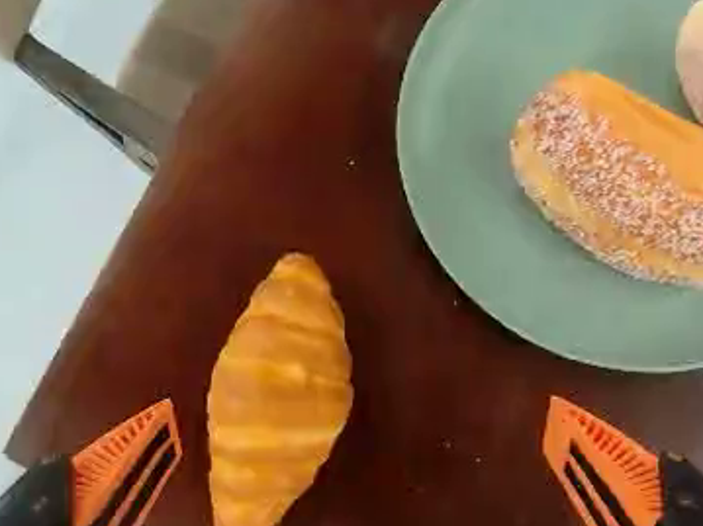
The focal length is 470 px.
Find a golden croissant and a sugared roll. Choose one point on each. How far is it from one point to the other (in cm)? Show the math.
Golden croissant: at (279, 395), depth: about 21.1 cm
Sugared roll: at (658, 198), depth: about 20.4 cm
Gap in the image plane: about 18.9 cm
Depth gap = 21.1 - 20.4 = 0.7 cm
Straight-line distance = sqrt(gap in the image plane^2 + depth gap^2) = sqrt(18.9^2 + 0.7^2) = 18.9 cm
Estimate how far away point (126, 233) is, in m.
0.27
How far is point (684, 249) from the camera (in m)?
0.21
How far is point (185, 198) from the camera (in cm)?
26.9
